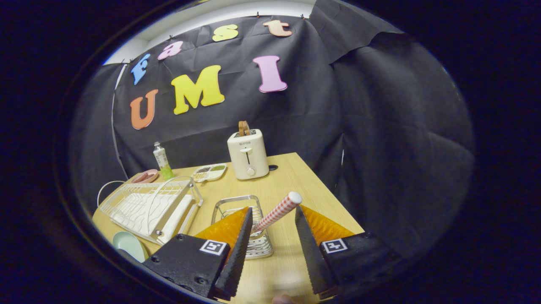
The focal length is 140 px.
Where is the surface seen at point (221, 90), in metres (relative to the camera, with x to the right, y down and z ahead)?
(-0.278, -0.393, 0.599)

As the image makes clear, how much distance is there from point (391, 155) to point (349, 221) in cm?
44.0

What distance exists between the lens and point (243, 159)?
1.400 ft

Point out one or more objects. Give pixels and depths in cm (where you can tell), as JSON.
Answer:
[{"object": "metal wire basket", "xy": [260, 248]}, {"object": "pink dish", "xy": [145, 176]}, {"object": "pale green plate", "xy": [128, 245]}, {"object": "white toaster", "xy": [248, 155], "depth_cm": 42.5}, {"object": "wooden table", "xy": [296, 181], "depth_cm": 39.5}, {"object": "green-capped tube", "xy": [162, 160], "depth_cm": 45.2}]

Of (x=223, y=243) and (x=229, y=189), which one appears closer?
(x=223, y=243)

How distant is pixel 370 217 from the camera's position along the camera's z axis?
546 mm

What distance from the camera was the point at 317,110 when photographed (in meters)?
0.694

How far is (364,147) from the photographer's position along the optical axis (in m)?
0.586

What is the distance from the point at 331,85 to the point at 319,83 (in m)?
0.077

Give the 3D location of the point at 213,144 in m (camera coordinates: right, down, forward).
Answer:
(-0.325, -0.070, 0.676)

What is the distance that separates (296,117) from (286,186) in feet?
1.552

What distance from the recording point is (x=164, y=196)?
327 millimetres

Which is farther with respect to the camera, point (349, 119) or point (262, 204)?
point (349, 119)

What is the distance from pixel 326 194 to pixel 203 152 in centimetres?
65.3

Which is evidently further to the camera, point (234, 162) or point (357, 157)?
point (357, 157)

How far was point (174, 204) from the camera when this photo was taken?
208mm

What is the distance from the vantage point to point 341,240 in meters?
0.062

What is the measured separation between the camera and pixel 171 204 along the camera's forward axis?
19.8 centimetres
